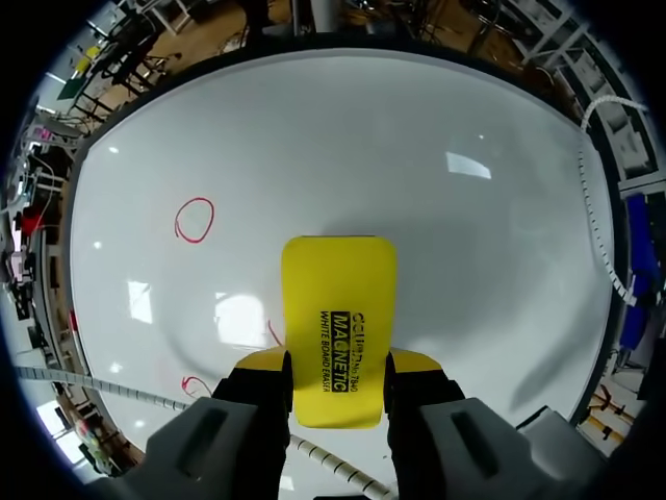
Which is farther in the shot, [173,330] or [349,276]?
[173,330]

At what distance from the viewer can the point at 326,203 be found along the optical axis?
134mm

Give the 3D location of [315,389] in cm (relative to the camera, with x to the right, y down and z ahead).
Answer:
(-1.1, 6.3, 8.9)

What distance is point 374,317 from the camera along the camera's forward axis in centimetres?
8.7

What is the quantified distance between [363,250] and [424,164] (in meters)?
0.09

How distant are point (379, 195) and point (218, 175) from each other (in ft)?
0.38

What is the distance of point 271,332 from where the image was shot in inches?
5.33

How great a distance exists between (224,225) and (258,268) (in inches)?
1.58

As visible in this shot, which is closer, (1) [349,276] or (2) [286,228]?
(1) [349,276]

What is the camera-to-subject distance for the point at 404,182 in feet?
0.43

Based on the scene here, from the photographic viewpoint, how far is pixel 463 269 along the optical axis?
129 millimetres

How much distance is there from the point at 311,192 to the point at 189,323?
138mm

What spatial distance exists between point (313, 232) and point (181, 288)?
0.378 feet

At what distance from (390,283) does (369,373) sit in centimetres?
4.2

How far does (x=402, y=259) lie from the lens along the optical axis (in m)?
0.13

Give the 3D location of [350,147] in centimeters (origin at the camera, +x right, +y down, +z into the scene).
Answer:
(0.8, -7.1, 13.3)

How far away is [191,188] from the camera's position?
13.9 centimetres

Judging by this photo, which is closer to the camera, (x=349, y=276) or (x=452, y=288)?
(x=349, y=276)

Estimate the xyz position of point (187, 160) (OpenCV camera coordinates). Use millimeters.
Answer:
(-126, -78, 139)

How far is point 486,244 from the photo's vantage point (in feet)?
0.42

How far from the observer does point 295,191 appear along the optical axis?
13.4cm
